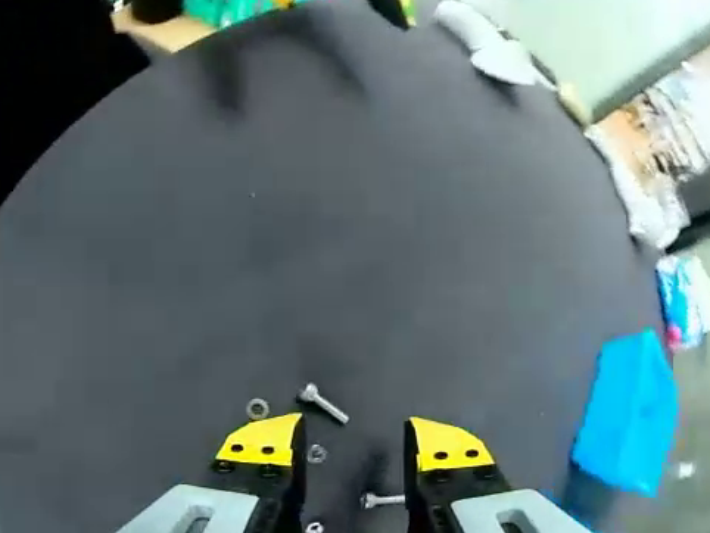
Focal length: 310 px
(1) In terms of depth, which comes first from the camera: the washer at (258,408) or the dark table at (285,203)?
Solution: Should be the washer.
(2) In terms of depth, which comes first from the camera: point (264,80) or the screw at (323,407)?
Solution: Should be the screw at (323,407).
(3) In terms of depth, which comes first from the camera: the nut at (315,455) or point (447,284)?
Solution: Should be the nut at (315,455).
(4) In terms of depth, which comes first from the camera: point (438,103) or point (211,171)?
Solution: Should be point (211,171).
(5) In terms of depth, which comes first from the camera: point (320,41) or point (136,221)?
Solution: Should be point (136,221).
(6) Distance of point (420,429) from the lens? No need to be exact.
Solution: Depth: 9 cm.
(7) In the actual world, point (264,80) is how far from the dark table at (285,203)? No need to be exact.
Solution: ~9 cm
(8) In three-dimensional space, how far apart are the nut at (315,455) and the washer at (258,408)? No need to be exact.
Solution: That's roughly 3 cm.
